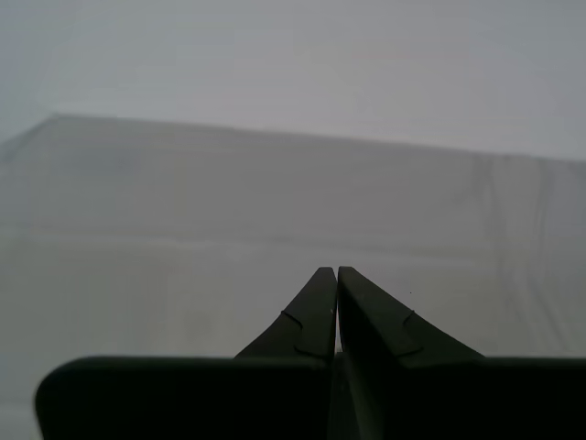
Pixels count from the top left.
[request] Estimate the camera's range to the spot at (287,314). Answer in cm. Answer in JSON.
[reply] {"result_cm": 7.2}
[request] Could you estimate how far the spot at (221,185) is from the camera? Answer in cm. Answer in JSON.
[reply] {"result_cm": 47.6}
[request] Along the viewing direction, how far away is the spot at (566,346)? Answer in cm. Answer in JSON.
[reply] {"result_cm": 35.7}
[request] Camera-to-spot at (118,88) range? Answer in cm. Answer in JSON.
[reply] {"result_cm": 48.7}
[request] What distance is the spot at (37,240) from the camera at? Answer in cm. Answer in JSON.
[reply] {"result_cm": 40.5}
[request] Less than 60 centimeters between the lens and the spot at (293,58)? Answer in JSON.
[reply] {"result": true}
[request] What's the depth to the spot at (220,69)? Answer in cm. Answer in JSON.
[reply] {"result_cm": 46.9}
